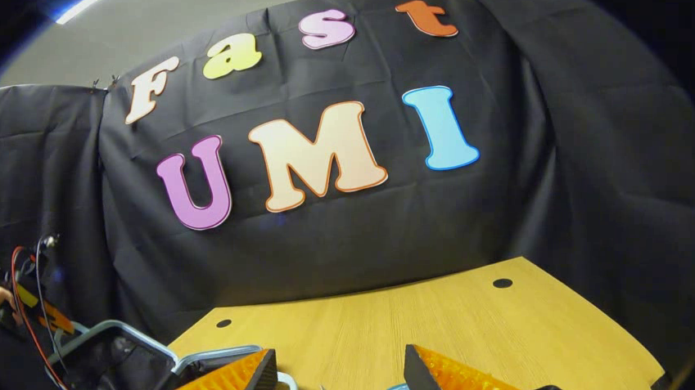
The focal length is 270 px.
1. Let me know the depth of the surface at x=124, y=297. In centimeters, please.
As far as I can tell, the surface at x=124, y=297 is 83.1 cm from the camera.
2. Let me know the depth of the surface at x=552, y=171. In centimeters, please.
As far as I can tell, the surface at x=552, y=171 is 71.6 cm from the camera.
3. Let me know the depth of the surface at x=338, y=208. In centimeters, please.
As far as I can tell, the surface at x=338, y=208 is 78.8 cm from the camera.
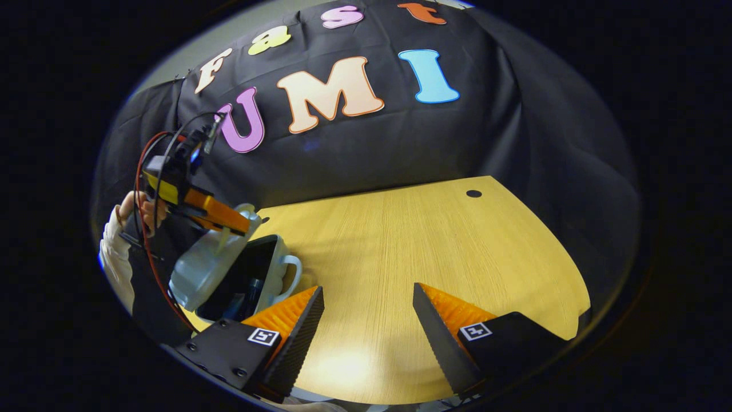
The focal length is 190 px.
4. Let me know the depth of the surface at x=351, y=241. In centimeters, please.
As far as I can tell, the surface at x=351, y=241 is 50.5 cm from the camera.
5. Let me know the depth of the surface at x=455, y=339. In centimeters, please.
As far as I can tell, the surface at x=455, y=339 is 6.3 cm from the camera.
6. Let me know the depth of the surface at x=420, y=275. In centimeters, please.
As far as I can tell, the surface at x=420, y=275 is 34.6 cm from the camera.
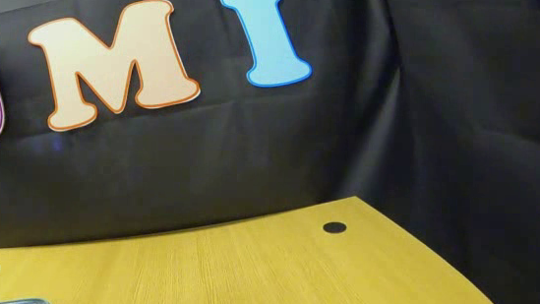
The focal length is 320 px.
7. Let me know the depth of the surface at x=160, y=138. In centimeters, please.
As far as I can tell, the surface at x=160, y=138 is 72.1 cm from the camera.
8. Let me know the depth of the surface at x=230, y=8. In centimeters, please.
As far as I can tell, the surface at x=230, y=8 is 76.2 cm from the camera.
9. Let me know the depth of the surface at x=294, y=154. In centimeters, please.
As far as I can tell, the surface at x=294, y=154 is 83.7 cm from the camera.
